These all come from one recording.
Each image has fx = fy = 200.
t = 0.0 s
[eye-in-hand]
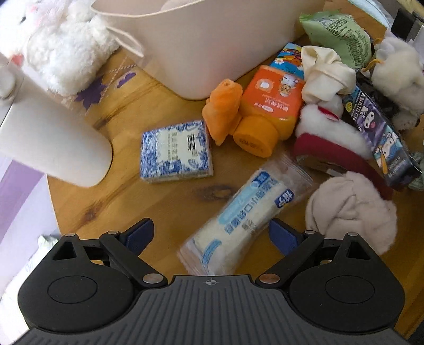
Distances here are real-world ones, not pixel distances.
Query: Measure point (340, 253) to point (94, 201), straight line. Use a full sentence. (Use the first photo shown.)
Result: A straight line from point (340, 253) to point (94, 201) would be 9.2 inches long.
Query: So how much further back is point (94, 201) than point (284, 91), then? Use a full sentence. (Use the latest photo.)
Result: From the camera, point (94, 201) is more distant than point (284, 91) by 1.8 inches.
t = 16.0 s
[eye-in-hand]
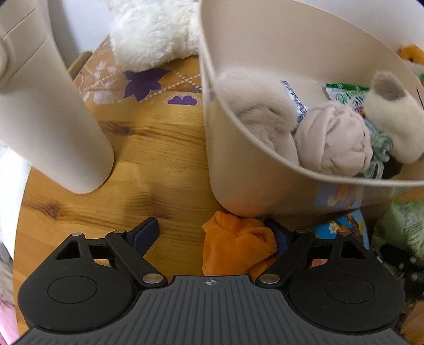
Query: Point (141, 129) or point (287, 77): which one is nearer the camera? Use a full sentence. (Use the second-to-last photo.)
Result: The nearer to the camera, of point (141, 129) and point (287, 77), is point (287, 77).
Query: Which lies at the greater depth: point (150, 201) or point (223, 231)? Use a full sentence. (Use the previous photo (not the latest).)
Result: Between point (150, 201) and point (223, 231), the object deeper in the scene is point (150, 201).
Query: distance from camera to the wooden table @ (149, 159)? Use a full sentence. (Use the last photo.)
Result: From where the picture was taken, the wooden table @ (149, 159) is about 7.3 inches away.
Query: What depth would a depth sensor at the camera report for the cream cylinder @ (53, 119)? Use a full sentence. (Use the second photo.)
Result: The distance between the lens and the cream cylinder @ (53, 119) is 3.4 inches.
